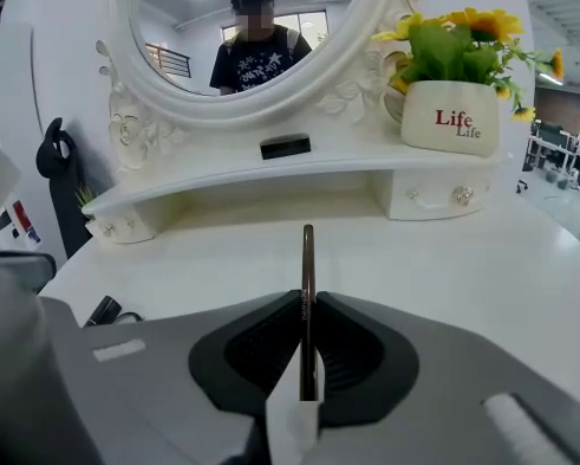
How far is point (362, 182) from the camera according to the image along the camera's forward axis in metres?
0.286

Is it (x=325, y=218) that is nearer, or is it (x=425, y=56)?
(x=425, y=56)

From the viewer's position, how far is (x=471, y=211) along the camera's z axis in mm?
170

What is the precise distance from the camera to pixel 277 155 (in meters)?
0.207

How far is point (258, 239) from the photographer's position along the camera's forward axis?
23.8 centimetres

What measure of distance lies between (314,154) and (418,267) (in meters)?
0.169

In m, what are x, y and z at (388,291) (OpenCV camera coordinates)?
(0.084, 0.054, 0.141)

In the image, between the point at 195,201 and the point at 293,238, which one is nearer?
the point at 293,238

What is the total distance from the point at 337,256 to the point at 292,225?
0.085 metres

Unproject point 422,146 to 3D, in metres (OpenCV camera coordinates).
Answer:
(0.149, -0.095, 0.154)

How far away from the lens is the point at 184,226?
0.991 feet

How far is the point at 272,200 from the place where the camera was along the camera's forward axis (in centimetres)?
31.7

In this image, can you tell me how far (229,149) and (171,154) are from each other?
0.127 metres

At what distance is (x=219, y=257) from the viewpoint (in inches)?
8.78

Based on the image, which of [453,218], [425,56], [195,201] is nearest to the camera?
[425,56]

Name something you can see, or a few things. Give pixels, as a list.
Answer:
- thin brown pencil (306, 259)

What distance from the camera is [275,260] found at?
0.660ft

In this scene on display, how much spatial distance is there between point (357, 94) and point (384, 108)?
0.047 m
